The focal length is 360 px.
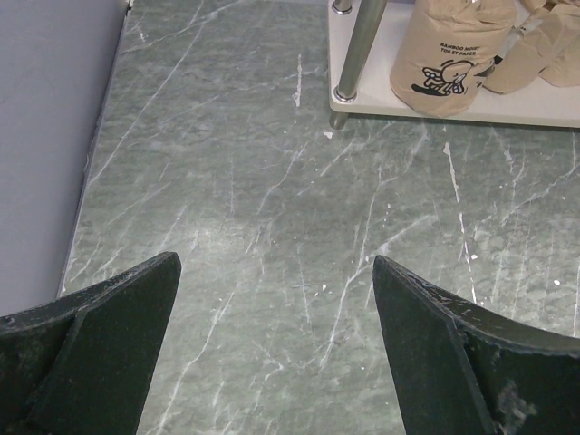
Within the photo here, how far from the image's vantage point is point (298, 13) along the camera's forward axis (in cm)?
60.3

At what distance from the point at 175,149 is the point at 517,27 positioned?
44.2 centimetres

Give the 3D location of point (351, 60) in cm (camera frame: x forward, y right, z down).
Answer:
(40.7, 7.2, -18.4)

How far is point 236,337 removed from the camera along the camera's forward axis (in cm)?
41.0

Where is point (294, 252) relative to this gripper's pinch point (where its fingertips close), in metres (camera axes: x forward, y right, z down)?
(0.302, 0.006, 0.022)

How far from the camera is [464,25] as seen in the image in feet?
1.152

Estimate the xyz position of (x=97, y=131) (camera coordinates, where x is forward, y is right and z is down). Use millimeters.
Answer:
(493, -268, -123)

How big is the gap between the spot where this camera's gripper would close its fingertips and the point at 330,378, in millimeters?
302

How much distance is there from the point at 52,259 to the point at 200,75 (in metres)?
0.329

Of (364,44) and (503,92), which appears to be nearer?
(364,44)

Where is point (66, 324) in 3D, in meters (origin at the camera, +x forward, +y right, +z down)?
(0.073, -0.046, 0.022)

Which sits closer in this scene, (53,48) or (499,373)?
(499,373)

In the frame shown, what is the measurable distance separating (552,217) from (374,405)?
0.362 m

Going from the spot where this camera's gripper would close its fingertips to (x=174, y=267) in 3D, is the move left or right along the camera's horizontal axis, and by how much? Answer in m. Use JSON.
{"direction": "left", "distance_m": 0.047}

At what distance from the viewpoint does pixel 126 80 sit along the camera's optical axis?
527 mm

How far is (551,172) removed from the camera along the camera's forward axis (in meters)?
0.522

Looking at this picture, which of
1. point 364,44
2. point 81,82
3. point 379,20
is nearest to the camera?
point 379,20

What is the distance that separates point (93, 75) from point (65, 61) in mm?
69

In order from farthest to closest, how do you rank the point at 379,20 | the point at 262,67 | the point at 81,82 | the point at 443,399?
the point at 262,67, the point at 81,82, the point at 379,20, the point at 443,399

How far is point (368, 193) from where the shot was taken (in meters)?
0.488

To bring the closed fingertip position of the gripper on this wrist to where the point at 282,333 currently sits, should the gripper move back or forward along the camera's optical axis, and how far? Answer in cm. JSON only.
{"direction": "forward", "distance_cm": 26.5}

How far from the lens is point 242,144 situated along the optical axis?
1.646ft

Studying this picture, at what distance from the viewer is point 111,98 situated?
1.687 ft

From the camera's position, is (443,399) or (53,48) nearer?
(443,399)

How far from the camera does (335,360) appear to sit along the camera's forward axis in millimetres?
408

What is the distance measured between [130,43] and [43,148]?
248mm

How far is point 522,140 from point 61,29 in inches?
25.77
